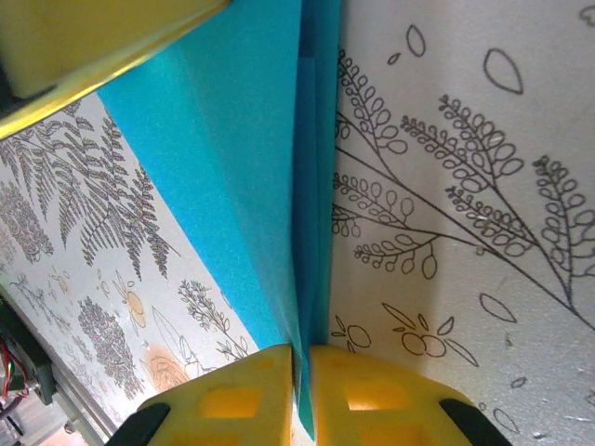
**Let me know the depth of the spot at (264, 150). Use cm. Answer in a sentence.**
From the viewpoint of this photo, the spot at (264, 150) is 7.5 centimeters away.

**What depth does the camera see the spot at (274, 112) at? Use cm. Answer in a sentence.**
Measured from the camera, the spot at (274, 112) is 7.0 centimeters away.

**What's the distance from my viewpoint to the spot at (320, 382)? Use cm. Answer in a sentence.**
As far as I can tell, the spot at (320, 382) is 7.1 centimeters from the camera.

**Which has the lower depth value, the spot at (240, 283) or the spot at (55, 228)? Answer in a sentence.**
Comparing the spot at (240, 283) with the spot at (55, 228), the nearer to the camera is the spot at (240, 283).

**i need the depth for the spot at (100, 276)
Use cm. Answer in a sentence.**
The image puts the spot at (100, 276) at a depth of 16.2 centimeters.

